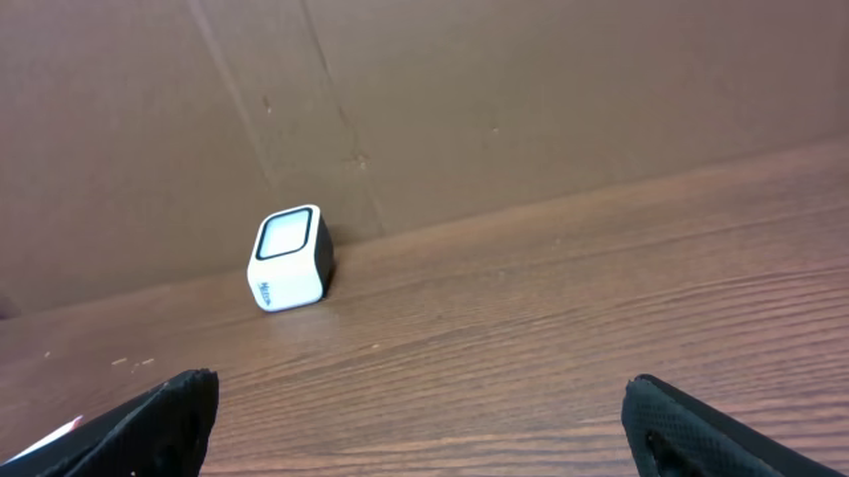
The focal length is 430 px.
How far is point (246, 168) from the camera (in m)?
0.648
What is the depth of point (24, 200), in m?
0.719
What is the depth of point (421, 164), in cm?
61.7
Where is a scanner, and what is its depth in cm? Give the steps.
Location: (291, 259)
Edge pixels: (247, 269), (334, 248)
Size in the image = √((334 - 247)² + (269 - 248)²) = 89 px
Actual size ≈ 11.7 cm
Distance from the camera = focal length × actual size / size in the image = 430 × 11.7 / 89 = 56.5 cm
